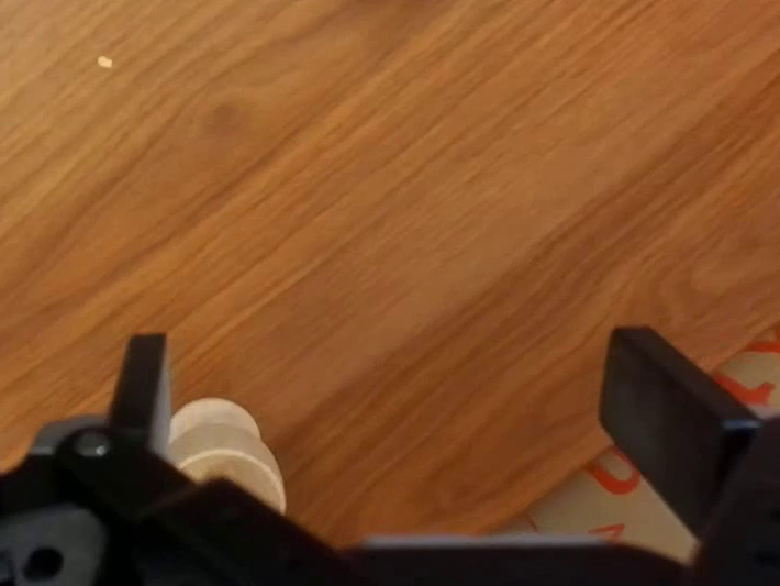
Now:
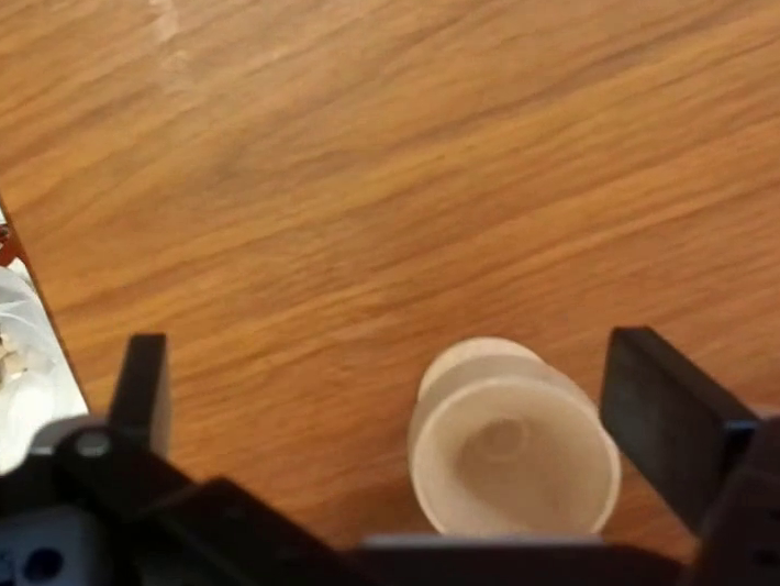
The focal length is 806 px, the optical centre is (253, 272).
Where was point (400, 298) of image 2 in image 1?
hidden
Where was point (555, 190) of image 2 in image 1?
[209, 290]
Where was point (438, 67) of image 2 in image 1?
[103, 229]
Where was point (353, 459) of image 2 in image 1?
hidden
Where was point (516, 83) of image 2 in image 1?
[160, 226]
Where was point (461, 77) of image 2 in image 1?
[121, 231]
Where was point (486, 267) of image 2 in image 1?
[180, 354]
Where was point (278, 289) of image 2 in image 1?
[39, 412]
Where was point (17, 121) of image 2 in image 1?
out of view
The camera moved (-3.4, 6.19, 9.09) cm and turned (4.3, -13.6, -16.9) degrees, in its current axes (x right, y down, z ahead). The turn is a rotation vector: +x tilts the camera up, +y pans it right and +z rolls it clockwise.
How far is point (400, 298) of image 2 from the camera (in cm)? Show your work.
Match in image 1: hidden, so can't triangulate
Depth by eye ≈ 24.8 cm
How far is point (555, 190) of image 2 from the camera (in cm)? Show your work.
Match in image 1: (209, 290)
Lens distortion: small
With the camera's turn undone = (209, 290) rotated by (-4.3, 13.6, 16.9) degrees = (387, 365)
Shift in y = 365 − 190 = 175 px
Pixels from centre = 365 − 272 = 93 px
Depth = (focal length × move down − pixels from centre × move ahead) ÷ shift = (806 × 6.19 − 93 × 9.09) ÷ 175 = (4989.14 − 845.37) ÷ 175 = 4143.77 ÷ 175 = 23.7 cm
